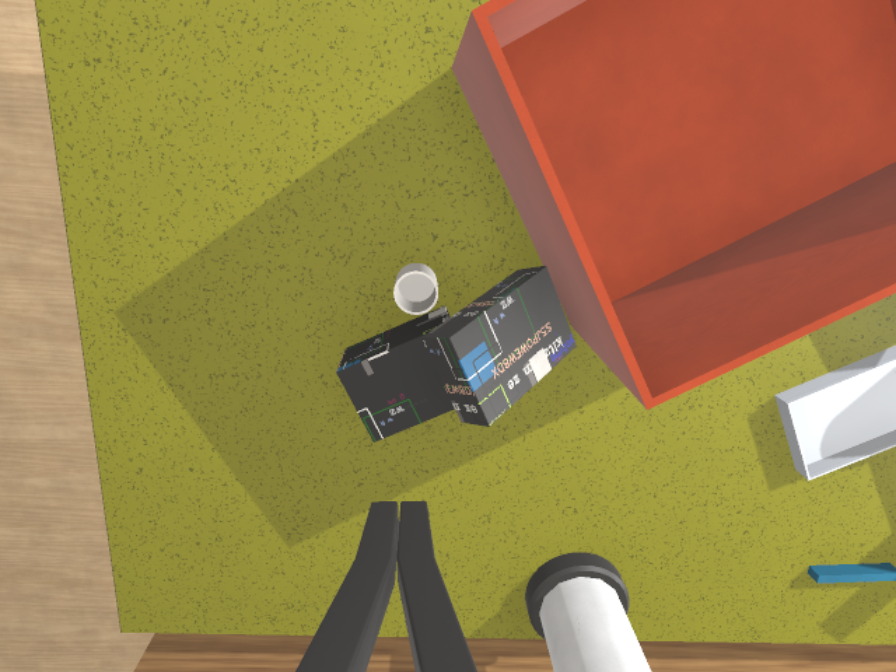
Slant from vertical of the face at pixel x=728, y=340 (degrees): 0
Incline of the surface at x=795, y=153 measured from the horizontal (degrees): 0
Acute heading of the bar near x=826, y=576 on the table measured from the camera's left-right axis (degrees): 0
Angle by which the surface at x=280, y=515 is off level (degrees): 0
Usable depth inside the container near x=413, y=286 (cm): 2.9
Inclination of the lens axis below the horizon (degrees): 72
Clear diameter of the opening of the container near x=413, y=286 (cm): 2.7
